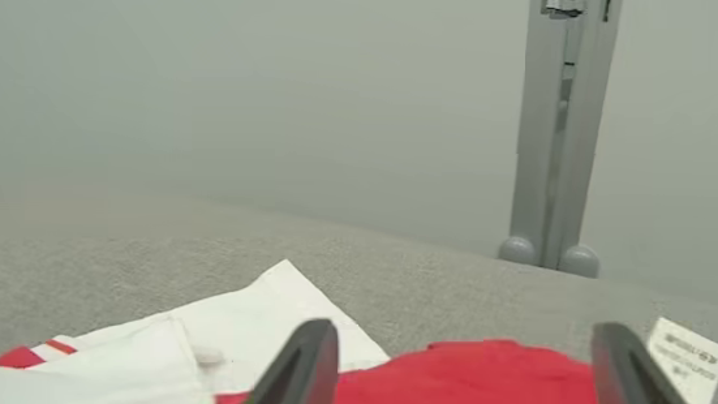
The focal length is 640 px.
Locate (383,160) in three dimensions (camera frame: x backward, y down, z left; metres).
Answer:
(-0.721, -0.043, -0.029)

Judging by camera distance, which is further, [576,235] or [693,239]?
[576,235]

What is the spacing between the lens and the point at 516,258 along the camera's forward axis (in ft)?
2.264

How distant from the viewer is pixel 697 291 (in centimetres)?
62.2

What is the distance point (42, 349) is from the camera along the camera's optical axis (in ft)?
0.993

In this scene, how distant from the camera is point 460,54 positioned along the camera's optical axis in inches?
25.15

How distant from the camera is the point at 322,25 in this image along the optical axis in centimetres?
69.0

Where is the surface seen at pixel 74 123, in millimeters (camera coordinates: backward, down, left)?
(-892, -97, 361)

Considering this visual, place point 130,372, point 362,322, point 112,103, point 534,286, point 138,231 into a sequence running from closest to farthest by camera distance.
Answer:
point 130,372
point 362,322
point 534,286
point 138,231
point 112,103

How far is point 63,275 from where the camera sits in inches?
14.99

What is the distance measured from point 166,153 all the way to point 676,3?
602 millimetres

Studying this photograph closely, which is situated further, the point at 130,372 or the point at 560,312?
the point at 560,312

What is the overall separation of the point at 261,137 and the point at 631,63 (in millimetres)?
414

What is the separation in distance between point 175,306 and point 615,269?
18.88 inches

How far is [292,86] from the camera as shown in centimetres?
73.3

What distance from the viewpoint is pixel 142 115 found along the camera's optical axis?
2.749ft

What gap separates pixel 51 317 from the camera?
340 mm

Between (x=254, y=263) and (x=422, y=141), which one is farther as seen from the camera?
(x=422, y=141)

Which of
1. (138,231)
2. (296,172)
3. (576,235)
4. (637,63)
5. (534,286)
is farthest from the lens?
(296,172)

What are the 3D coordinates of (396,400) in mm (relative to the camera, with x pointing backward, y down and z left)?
(-183, 58, -11)

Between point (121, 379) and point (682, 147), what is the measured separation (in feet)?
1.733

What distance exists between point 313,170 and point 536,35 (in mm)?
294

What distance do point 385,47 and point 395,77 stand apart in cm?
3.1
